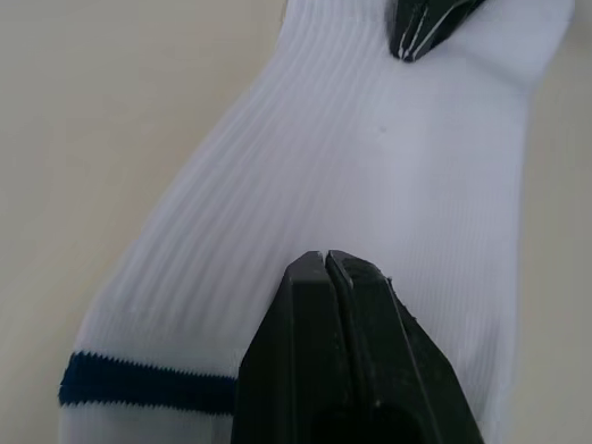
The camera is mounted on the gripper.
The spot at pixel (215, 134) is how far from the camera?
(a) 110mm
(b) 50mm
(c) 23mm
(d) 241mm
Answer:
(a) 110mm
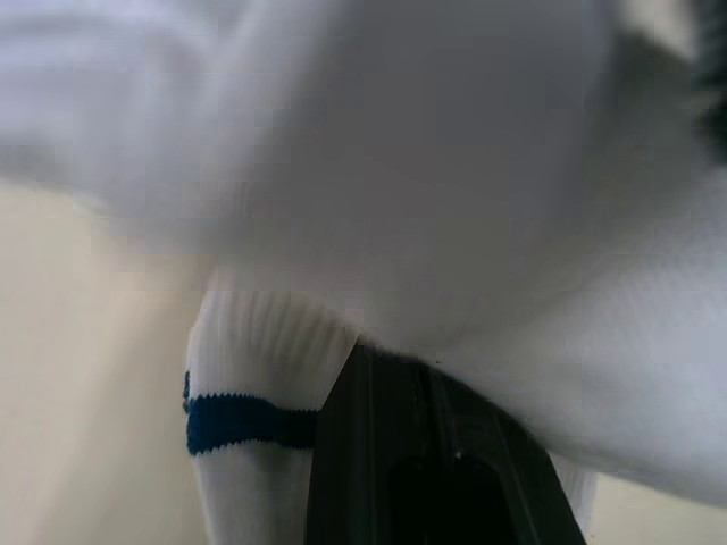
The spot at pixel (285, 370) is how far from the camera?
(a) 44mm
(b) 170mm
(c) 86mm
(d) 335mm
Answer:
(c) 86mm
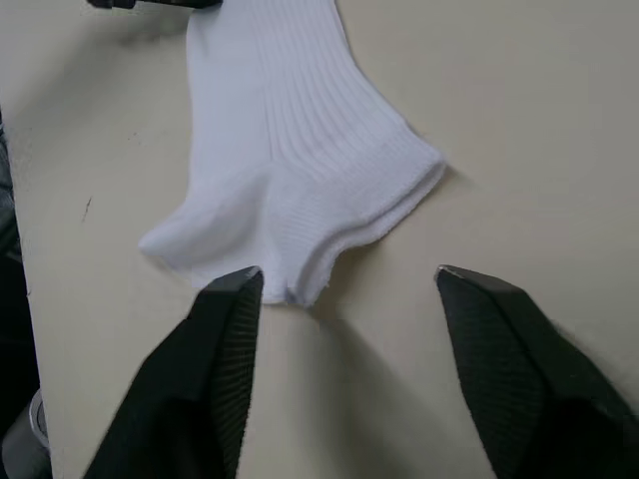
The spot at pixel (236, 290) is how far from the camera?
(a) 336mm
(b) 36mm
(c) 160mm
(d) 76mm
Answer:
(d) 76mm
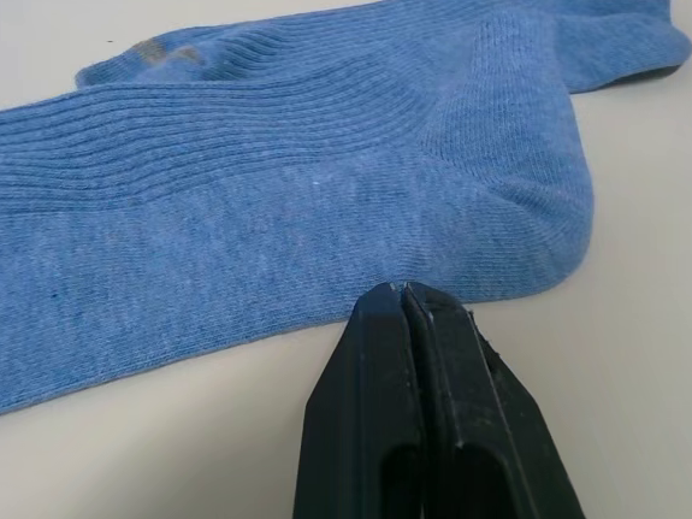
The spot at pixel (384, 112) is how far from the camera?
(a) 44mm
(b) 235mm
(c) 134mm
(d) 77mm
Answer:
(c) 134mm
